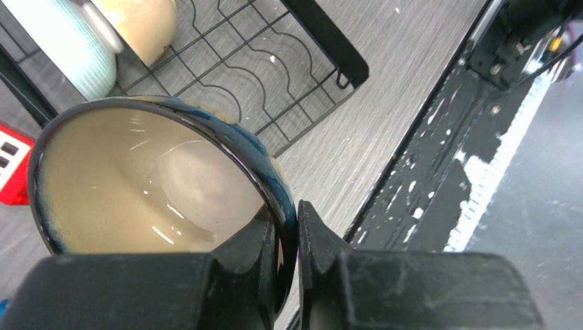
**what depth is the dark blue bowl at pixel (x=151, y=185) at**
0.17 m.

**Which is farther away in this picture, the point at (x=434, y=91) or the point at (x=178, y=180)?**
The point at (x=434, y=91).

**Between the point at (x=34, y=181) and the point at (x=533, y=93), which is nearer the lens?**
The point at (x=34, y=181).

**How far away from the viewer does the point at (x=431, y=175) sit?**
0.37 m.

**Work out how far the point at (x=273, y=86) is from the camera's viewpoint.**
0.36 m.

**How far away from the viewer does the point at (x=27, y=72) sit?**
0.32 m.

